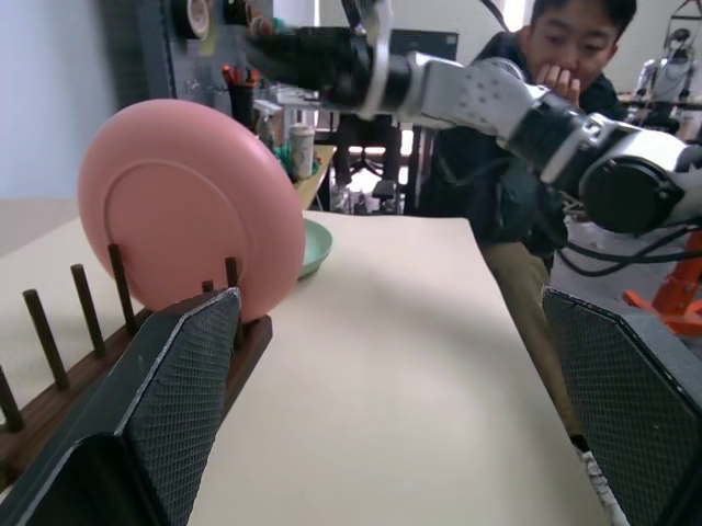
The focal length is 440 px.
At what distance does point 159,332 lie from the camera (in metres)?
0.072

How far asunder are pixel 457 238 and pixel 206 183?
435 millimetres

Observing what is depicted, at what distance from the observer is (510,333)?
1.371 feet

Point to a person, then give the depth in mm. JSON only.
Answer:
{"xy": [548, 66], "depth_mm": 741}

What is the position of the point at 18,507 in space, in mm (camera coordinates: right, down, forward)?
(-40, 28, 50)

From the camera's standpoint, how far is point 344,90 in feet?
1.171

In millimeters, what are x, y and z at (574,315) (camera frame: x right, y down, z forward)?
(45, 10, 90)

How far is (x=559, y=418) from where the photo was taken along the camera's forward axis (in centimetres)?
32.6

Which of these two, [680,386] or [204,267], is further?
[204,267]

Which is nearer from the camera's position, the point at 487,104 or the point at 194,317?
the point at 194,317

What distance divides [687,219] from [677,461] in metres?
0.321

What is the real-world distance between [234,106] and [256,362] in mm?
768

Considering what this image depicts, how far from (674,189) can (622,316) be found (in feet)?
0.934

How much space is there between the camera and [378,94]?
364 mm

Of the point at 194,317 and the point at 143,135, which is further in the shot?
the point at 143,135

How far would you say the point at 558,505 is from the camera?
0.842 feet

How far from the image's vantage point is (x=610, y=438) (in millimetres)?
76

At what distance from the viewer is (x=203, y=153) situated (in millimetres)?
300
